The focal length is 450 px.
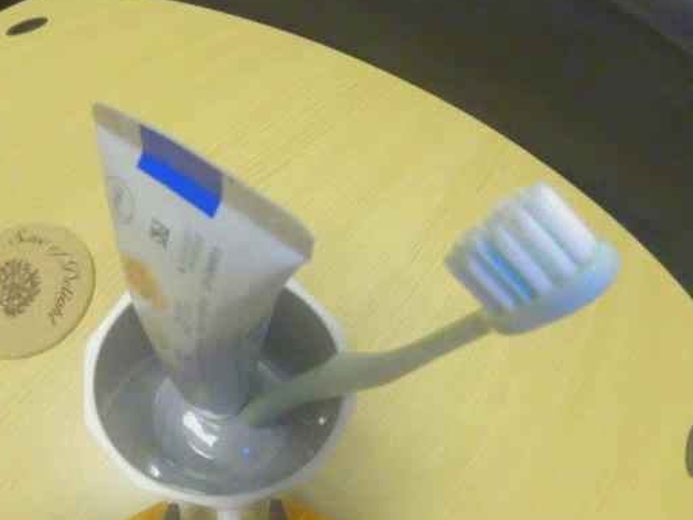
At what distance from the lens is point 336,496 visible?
18.6 cm

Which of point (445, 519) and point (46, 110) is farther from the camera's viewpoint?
point (46, 110)

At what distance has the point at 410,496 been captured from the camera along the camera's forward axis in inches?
7.62

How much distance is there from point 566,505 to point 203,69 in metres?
0.475

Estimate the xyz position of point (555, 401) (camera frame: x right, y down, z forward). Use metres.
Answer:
(0.142, 0.094, 0.245)

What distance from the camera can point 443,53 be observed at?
375 mm

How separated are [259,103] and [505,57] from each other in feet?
0.767

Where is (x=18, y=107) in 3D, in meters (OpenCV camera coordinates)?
(-0.271, -0.169, 0.280)

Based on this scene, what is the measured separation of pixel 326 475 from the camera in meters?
0.191

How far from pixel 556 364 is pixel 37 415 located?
1.039ft

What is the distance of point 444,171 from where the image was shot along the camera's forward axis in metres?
0.337

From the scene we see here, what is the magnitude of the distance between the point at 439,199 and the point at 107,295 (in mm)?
238

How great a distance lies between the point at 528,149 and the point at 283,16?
1.008 ft

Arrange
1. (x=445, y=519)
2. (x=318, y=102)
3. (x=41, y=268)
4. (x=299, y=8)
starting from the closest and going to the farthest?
(x=445, y=519) < (x=41, y=268) < (x=318, y=102) < (x=299, y=8)

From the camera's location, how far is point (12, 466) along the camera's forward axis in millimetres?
147

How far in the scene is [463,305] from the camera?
0.883 feet

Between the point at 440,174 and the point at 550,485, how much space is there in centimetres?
25.9

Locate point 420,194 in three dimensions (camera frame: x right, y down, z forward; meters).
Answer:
(0.056, -0.055, 0.315)

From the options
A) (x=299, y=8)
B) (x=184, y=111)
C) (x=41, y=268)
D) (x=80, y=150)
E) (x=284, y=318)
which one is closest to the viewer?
(x=284, y=318)

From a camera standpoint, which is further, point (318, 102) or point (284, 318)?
point (318, 102)

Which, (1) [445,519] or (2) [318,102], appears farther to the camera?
(2) [318,102]

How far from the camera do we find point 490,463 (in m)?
0.213

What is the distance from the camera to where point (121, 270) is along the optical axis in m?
0.225
